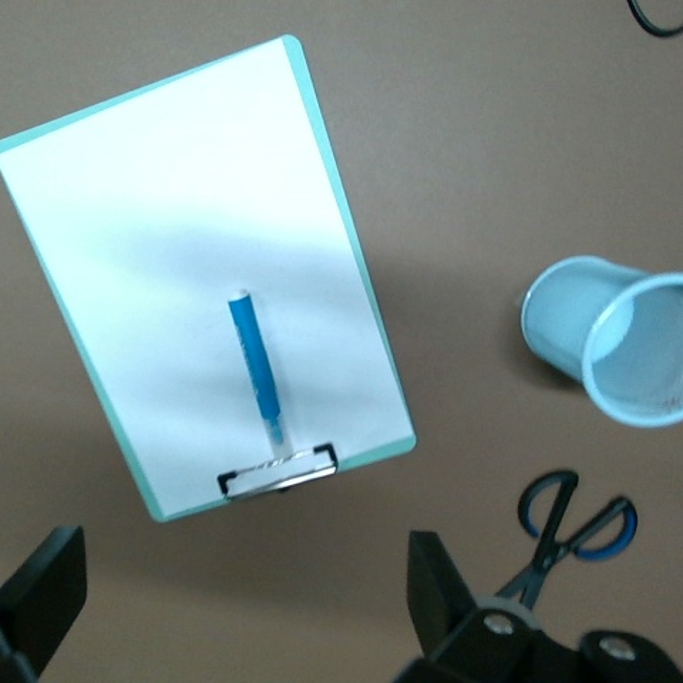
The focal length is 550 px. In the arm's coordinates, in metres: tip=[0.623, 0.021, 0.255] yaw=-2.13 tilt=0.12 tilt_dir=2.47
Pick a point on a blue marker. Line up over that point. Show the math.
Blue marker: pixel (242, 305)
Spot straight below the gripper: (274, 345)
Error right in the picture: about -0.022 m
Error up in the picture: about 0.033 m
Picture right, in the arm's axes = (cos(yaw), sin(yaw)) = (cos(-2.13), sin(-2.13)) = (-0.531, -0.848)
Picture up, in the arm's axes = (-sin(yaw), cos(yaw)) = (0.848, -0.531)
Move = error right * picture right + error up * picture up = -0.022 * (-0.531, -0.848) + 0.033 * (0.848, -0.531) = (0.040, 0.001) m
Goal = tip + move = (0.623, 0.021) + (0.040, 0.001) = (0.663, 0.022) m
Distance to move = sqrt(0.040^2 + 0.001^2) = 0.040 m
Already lined up (within 0.02 m)? 0.040 >= 0.02, so no
